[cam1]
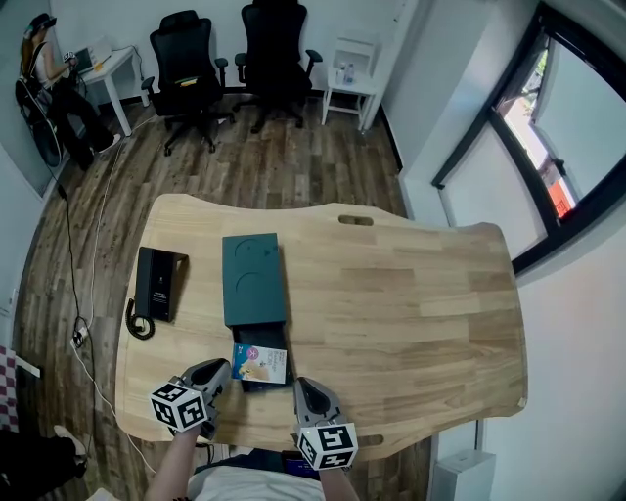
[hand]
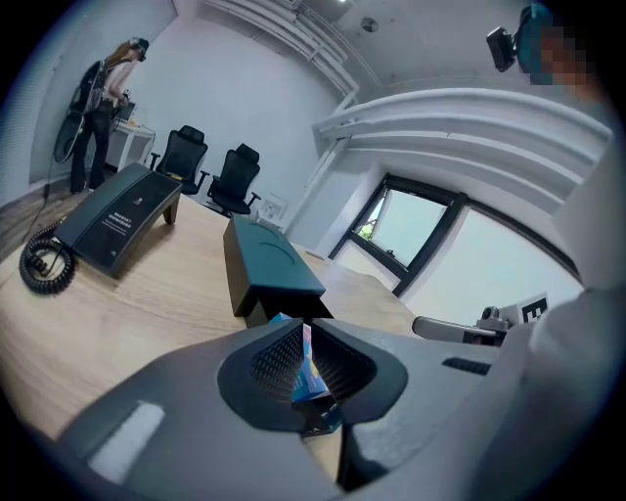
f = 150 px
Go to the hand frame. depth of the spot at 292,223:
2.5 metres
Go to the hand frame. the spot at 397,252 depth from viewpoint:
1.6 metres
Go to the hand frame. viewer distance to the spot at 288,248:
0.4 metres
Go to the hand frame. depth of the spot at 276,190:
2.3 metres
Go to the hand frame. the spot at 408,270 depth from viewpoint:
1.2 metres
